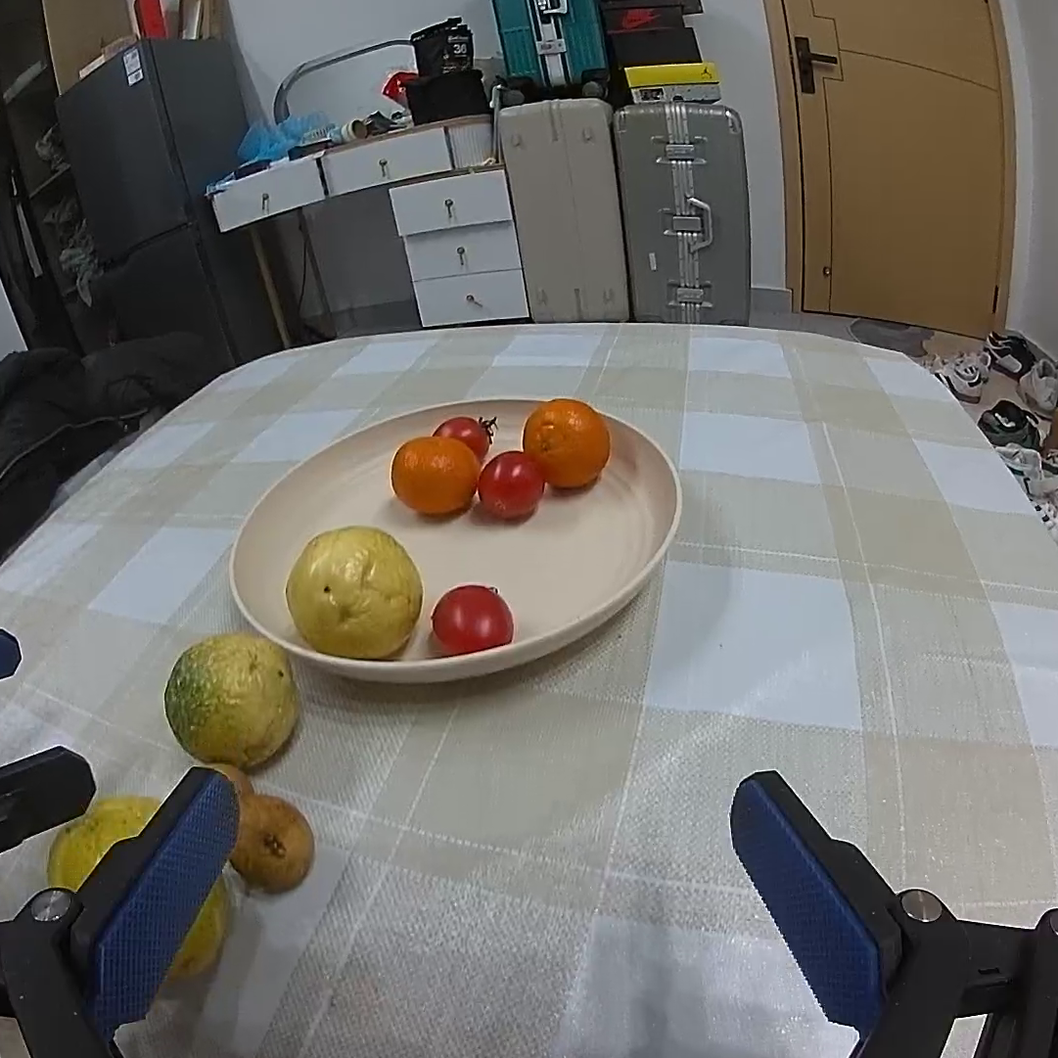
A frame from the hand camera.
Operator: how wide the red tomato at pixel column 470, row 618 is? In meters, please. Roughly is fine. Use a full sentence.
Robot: The width across the red tomato at pixel column 470, row 618 works out to 0.03 m.
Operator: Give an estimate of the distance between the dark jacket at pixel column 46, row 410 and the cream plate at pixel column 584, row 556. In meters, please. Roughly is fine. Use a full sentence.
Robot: The dark jacket at pixel column 46, row 410 and the cream plate at pixel column 584, row 556 sit about 0.82 m from each other.
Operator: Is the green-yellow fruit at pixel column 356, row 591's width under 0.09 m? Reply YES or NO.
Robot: YES.
